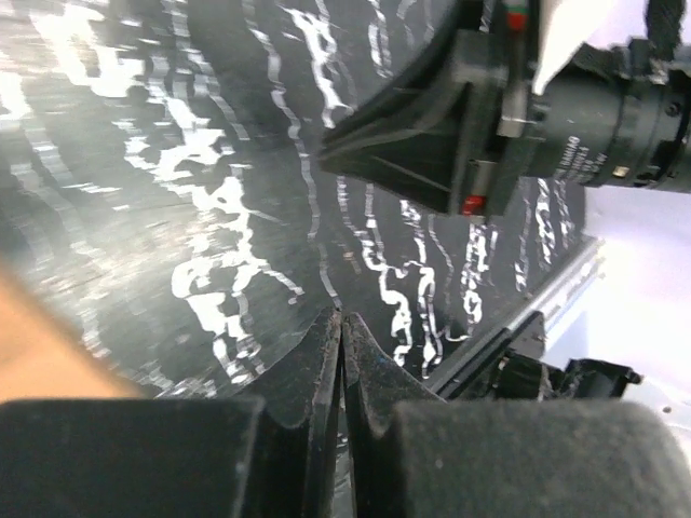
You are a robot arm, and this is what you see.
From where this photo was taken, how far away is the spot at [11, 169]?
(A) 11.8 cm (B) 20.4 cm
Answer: B
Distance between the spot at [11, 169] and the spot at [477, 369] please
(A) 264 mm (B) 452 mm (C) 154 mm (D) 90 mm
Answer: B
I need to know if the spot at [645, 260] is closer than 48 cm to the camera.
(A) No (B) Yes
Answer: A
